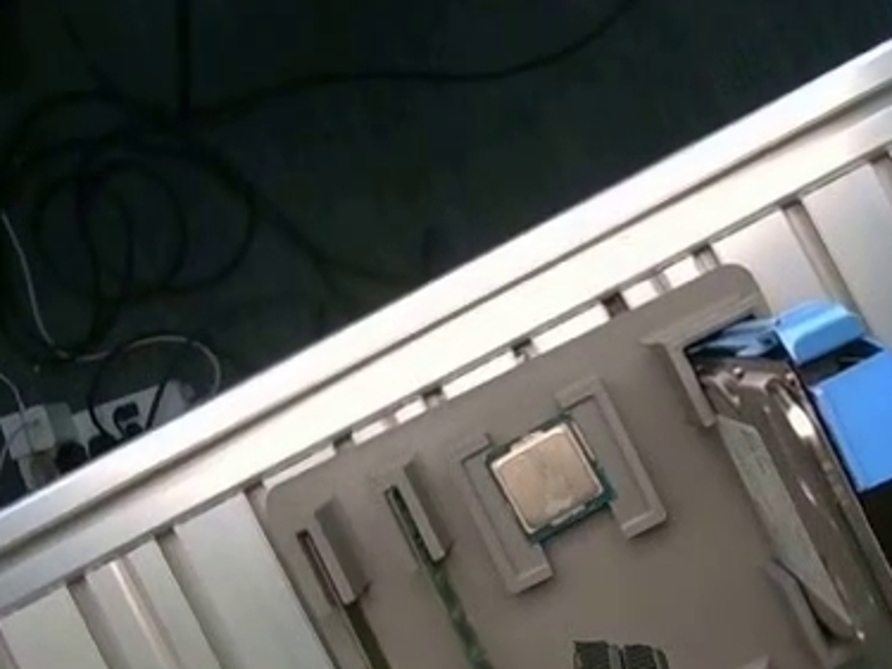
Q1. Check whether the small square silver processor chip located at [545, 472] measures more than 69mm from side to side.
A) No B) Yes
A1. A) No

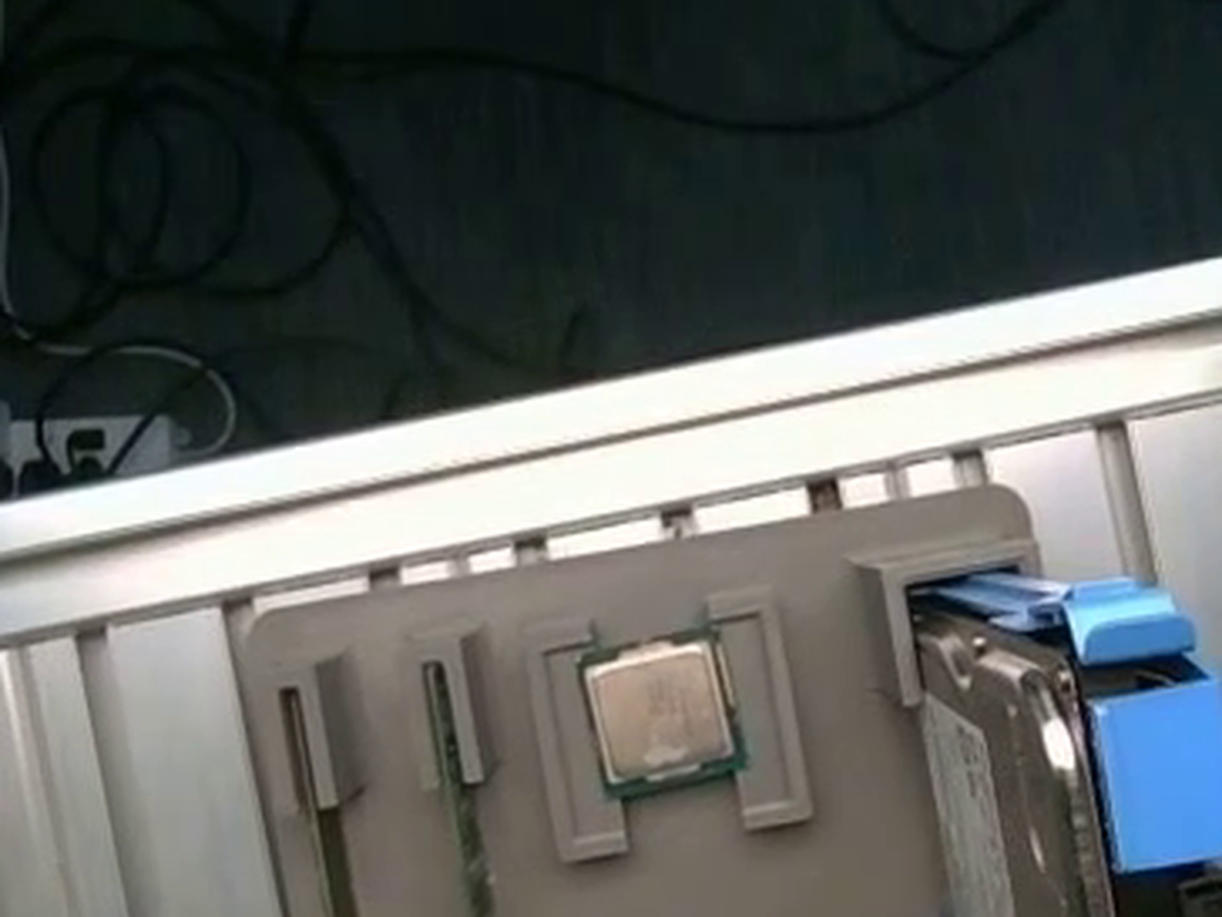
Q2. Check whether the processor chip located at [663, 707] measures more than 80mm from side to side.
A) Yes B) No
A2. B) No

